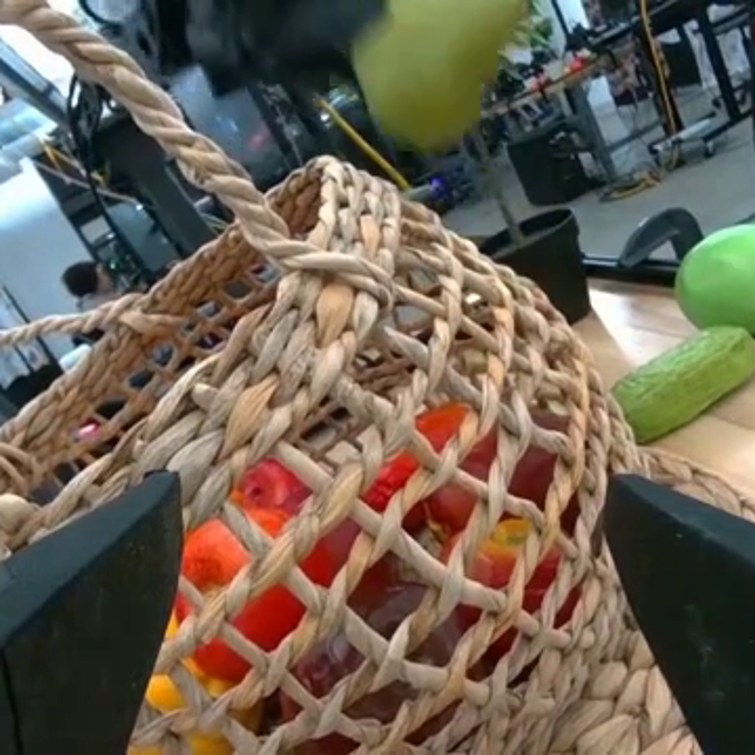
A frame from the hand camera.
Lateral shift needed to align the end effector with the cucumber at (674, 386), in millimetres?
Right 205 millimetres
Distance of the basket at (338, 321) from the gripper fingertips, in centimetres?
8.8 centimetres
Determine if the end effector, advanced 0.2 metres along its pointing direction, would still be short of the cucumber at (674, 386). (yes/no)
Yes
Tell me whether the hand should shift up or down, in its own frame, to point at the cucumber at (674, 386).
Down
